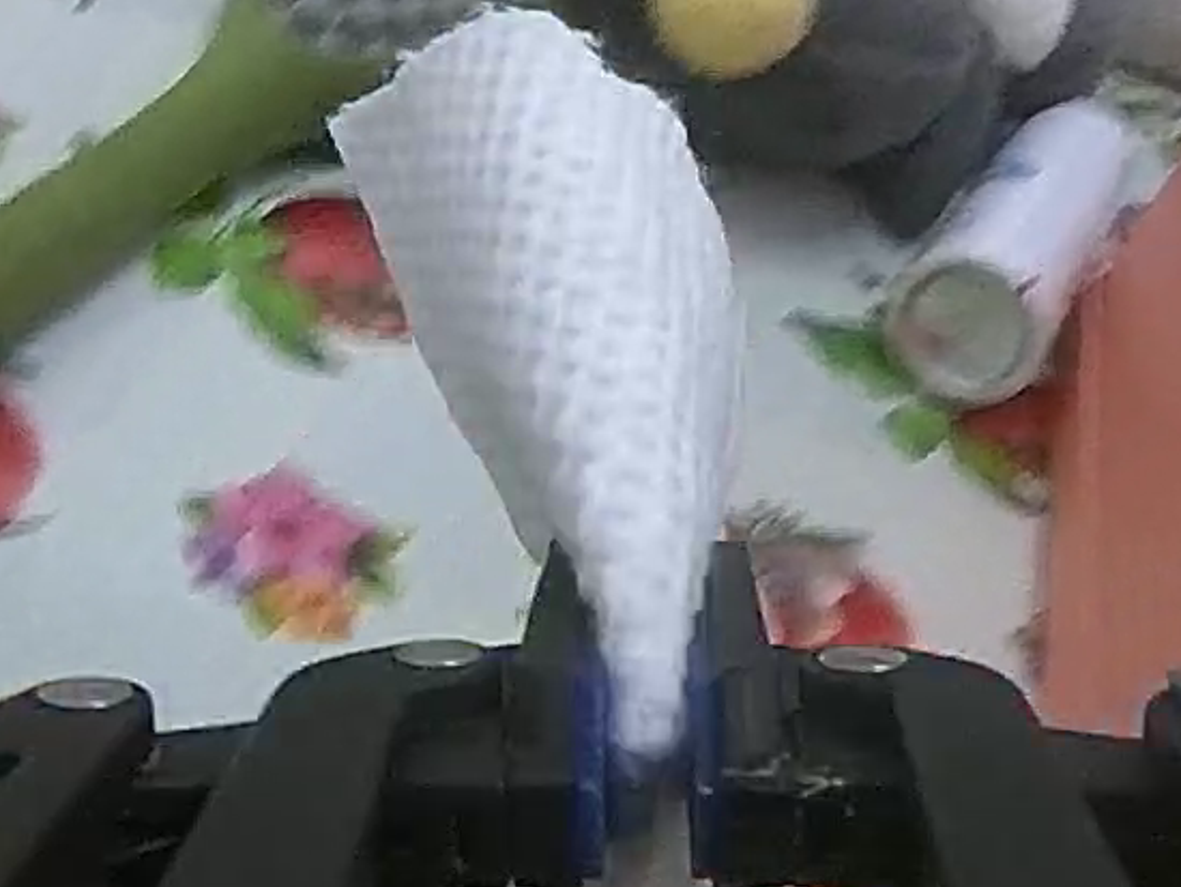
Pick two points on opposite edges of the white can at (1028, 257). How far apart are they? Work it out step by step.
Actual size ≈ 5.7 cm
Edges: (962, 201), (1075, 297)
Size in pixels = sqrt((1075 - 962)^2 + (297 - 201)^2) = 148 px
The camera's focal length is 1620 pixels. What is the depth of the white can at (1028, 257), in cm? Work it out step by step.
Distance = focal length * actual size / size in pixels = 1620 * 5.7 / 148 = 62.4 cm
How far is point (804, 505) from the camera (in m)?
0.50
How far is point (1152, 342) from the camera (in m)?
0.54
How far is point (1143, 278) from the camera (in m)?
0.57
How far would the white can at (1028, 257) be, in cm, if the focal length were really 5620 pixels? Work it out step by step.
Distance = focal length * actual size / size in pixels = 5620 * 5.7 / 148 = 216.4 cm
